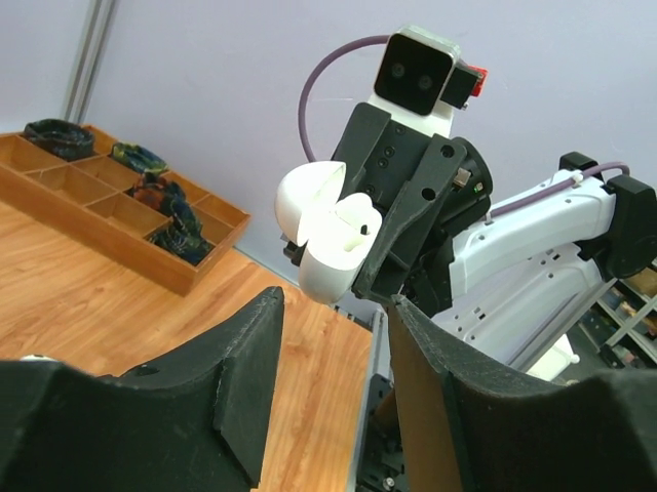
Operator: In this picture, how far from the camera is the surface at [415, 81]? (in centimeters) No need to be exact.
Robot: Roughly 24 cm.
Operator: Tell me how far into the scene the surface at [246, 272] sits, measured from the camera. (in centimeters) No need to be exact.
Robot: 70 cm.
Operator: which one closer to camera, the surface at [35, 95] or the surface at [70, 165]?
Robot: The surface at [70, 165] is nearer.
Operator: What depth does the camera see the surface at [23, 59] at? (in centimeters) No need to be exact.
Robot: Somewhere near 65 cm.
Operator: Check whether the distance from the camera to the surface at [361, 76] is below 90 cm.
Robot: yes
